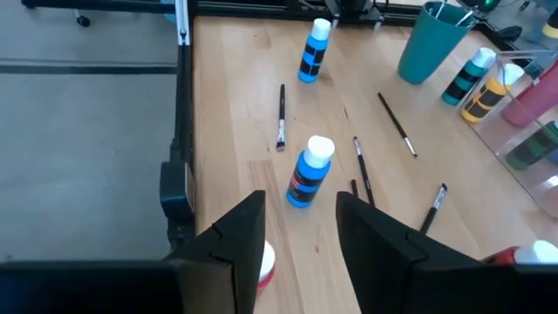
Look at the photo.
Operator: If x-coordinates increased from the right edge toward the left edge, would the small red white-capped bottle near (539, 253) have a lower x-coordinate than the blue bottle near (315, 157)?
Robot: yes
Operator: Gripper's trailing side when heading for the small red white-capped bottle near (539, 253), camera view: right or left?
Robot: left
